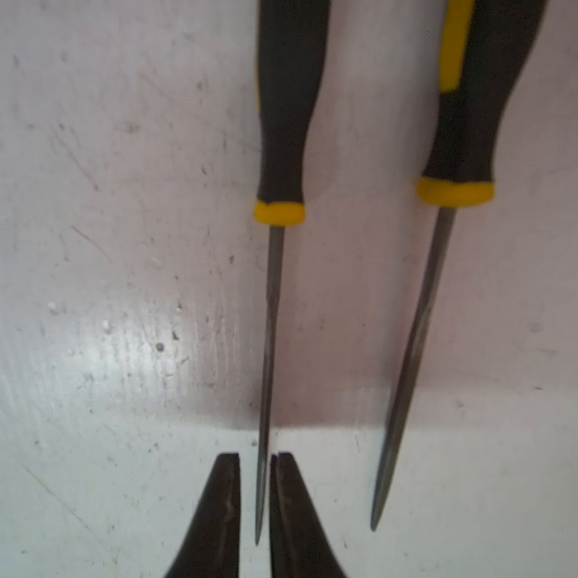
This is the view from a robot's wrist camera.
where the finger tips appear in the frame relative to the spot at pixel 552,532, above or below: Above.
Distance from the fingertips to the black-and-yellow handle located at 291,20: 104 mm.
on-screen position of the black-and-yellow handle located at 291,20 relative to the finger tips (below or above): Above.
